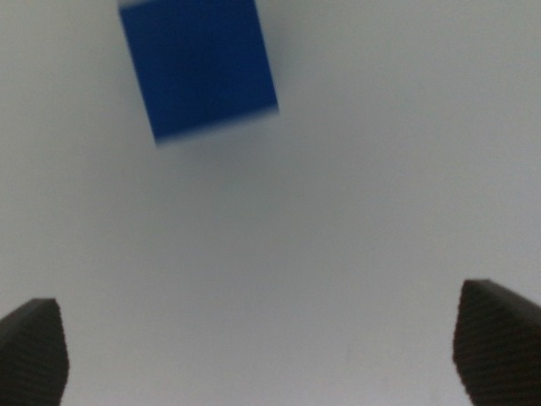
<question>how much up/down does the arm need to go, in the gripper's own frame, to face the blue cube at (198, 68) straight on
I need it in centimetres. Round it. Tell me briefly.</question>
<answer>Just 5 centimetres up.</answer>
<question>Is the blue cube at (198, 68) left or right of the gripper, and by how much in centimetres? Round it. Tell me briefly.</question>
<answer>2 centimetres to the left, more or less.</answer>
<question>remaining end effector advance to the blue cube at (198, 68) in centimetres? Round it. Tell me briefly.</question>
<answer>9 centimetres from the fingertips.</answer>
